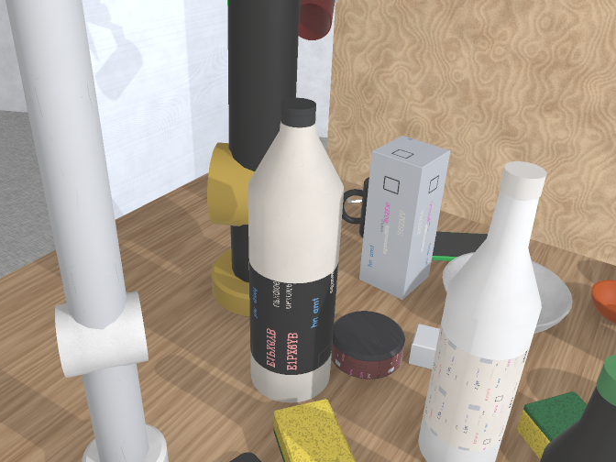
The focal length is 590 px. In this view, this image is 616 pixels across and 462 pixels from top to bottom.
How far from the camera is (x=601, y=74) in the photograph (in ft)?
3.500

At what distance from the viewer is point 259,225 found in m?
0.530

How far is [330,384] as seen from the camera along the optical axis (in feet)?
2.132

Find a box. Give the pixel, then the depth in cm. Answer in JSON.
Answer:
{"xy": [402, 214], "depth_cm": 72.9}

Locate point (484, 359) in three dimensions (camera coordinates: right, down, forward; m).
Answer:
(0.143, 0.104, 0.476)

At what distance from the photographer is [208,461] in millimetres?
561

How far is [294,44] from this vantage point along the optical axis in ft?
2.077

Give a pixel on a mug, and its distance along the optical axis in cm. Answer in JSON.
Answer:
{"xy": [315, 18], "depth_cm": 109.0}

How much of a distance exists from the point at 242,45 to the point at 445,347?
365 mm

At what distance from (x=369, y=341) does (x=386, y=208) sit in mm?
174

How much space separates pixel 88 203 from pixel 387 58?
101.4 centimetres

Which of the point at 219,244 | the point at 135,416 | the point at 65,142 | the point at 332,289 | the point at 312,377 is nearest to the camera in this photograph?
the point at 65,142

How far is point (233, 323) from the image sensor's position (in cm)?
73.3

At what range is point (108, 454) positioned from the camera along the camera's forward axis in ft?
1.636

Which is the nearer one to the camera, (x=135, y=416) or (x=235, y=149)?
(x=135, y=416)

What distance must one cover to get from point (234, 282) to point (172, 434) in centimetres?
21.3

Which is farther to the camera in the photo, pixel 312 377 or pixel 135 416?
pixel 312 377

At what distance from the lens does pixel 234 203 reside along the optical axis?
26.60 inches

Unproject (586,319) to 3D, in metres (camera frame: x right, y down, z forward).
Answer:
(0.362, 0.115, 0.763)
